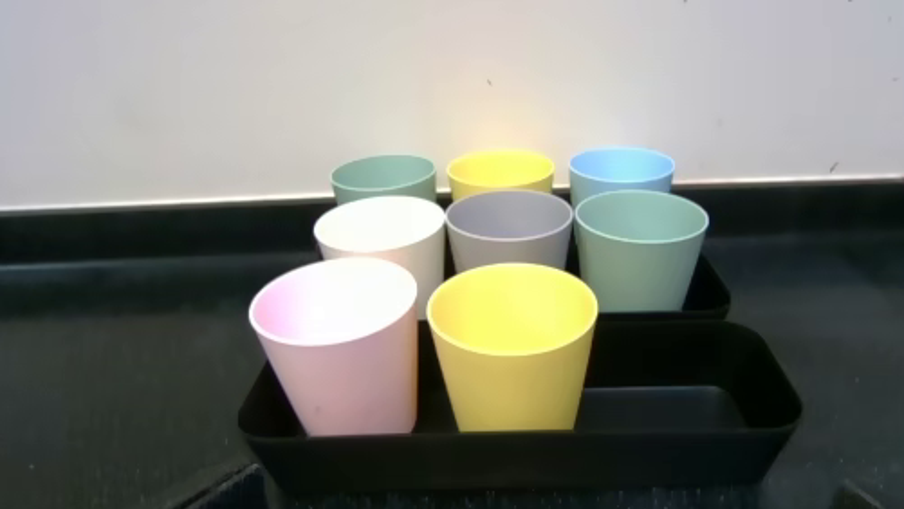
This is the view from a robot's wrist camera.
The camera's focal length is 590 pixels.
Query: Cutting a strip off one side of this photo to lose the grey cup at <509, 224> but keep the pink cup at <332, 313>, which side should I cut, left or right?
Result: right
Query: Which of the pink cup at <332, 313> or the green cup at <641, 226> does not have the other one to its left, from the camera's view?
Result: the pink cup
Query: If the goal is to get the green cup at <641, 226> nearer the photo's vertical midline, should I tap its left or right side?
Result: right
